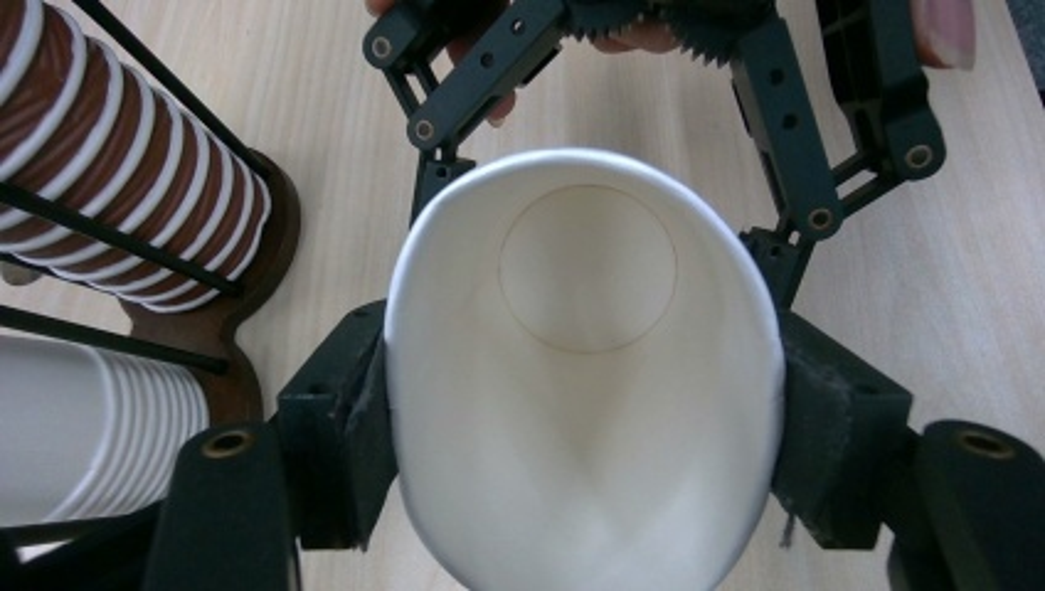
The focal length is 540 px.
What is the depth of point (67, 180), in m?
0.179
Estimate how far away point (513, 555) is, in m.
0.089
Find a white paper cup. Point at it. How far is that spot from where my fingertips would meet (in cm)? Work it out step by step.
Where the fingertips would meet: at (568, 331), depth ~ 11.4 cm
White paper cup: at (585, 355), depth ~ 15.2 cm
Ahead = object depth - fingertip depth = 15.2 - 11.4 = 3.8 cm
Right of the fingertips ~ 0.8 cm
Down from the fingertips ~ 0.9 cm
Total distance = sqrt(ahead**2 + right**2 + down**2) = sqrt(3.8**2 + 0.8**2 + 0.9**2) = 4.0 cm
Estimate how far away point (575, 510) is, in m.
0.097
